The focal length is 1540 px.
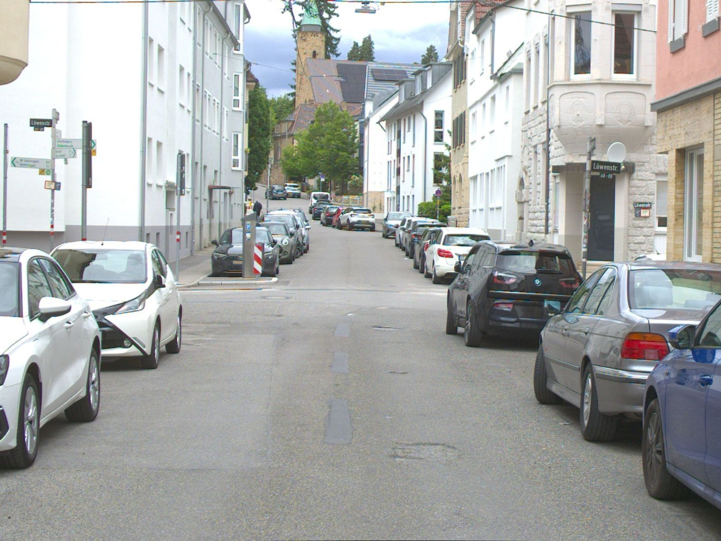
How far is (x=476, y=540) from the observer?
313 inches

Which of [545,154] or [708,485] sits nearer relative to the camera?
[708,485]

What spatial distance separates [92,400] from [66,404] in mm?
1146

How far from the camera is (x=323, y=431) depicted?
12216 mm

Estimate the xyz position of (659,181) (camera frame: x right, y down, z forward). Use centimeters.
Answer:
(780, -229, 4008)

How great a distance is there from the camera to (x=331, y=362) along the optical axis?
1869cm

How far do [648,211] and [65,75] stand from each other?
51.5 feet

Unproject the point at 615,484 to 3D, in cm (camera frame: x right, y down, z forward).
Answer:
(166, 138, 1000)

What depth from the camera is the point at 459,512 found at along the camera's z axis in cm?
876

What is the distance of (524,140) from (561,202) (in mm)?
11278

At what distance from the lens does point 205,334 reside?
77.6 feet

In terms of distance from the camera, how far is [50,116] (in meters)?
40.8

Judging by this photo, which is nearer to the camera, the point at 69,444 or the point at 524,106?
the point at 69,444

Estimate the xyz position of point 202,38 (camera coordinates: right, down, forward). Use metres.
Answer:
(-5.44, -7.92, 53.08)

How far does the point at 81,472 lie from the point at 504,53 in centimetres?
5434

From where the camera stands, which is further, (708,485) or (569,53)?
(569,53)

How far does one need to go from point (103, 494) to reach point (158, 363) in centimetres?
852

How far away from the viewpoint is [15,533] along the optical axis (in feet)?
26.4

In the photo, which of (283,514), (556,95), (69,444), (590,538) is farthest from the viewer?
(556,95)

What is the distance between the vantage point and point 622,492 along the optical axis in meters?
9.63

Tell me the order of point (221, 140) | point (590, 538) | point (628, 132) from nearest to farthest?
1. point (590, 538)
2. point (628, 132)
3. point (221, 140)

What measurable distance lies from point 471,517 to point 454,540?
2.61ft

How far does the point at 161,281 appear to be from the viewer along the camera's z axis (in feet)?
59.5
